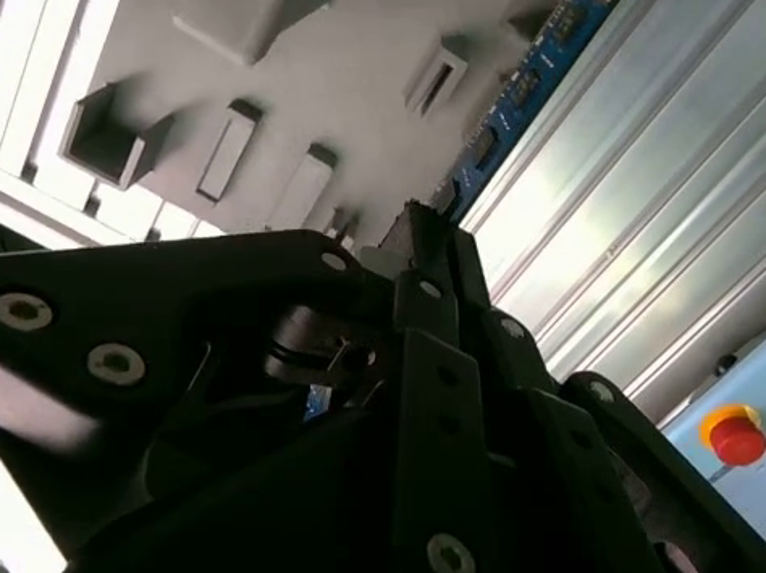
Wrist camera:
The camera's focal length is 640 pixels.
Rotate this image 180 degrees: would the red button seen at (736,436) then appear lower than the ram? no
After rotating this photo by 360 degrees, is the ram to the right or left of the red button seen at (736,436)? left
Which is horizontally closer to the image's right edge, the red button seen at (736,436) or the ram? the red button
